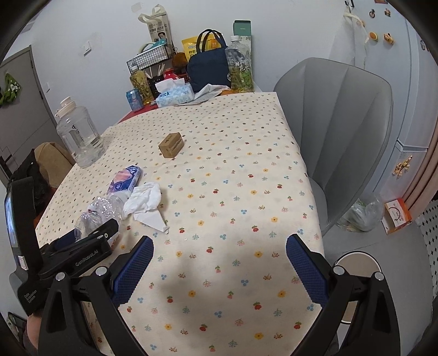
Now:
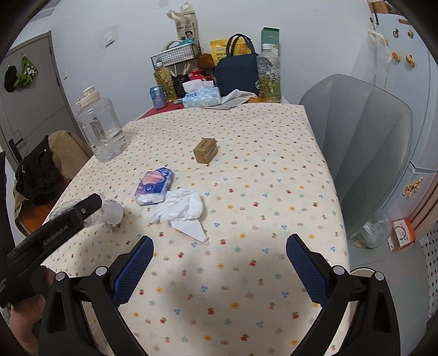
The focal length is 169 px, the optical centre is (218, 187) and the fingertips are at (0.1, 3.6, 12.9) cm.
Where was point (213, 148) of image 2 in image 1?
[177, 142]
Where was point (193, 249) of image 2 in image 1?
[155, 239]
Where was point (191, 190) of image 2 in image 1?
[153, 183]
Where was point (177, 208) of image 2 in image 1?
[138, 201]
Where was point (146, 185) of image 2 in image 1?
[116, 183]
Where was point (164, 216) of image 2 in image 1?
[127, 210]
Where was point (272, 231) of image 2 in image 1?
[231, 216]
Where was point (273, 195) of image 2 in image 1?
[234, 181]
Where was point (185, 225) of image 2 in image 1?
[145, 216]
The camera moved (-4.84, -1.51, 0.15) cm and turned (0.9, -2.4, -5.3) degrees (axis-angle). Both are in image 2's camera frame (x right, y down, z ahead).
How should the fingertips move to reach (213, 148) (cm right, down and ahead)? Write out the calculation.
Match in image 1: (177, 142)
Lens distortion: too large to triangulate
Depth by eye ≈ 32.5 cm
Right of the camera ≈ -1.1 cm
Down from the camera ≈ -7.7 cm
Offset = (right, down, depth) - fingertips = (-1.1, -7.7, 32.5) - (0.1, 3.6, 12.9) = (-1.2, -11.3, 19.6) cm
Between the fingers? no
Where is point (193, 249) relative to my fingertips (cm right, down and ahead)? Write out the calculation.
Match in image 1: (155, 239)
Lens distortion: too large to triangulate
Depth by eye ≈ 20.2 cm
Right of the camera ≈ -3.2 cm
Down from the camera ≈ 7.8 cm
Offset = (right, down, depth) - fingertips = (-3.2, 7.8, 20.2) - (0.1, 3.6, 12.9) = (-3.3, 4.2, 7.3) cm
Between the fingers? no
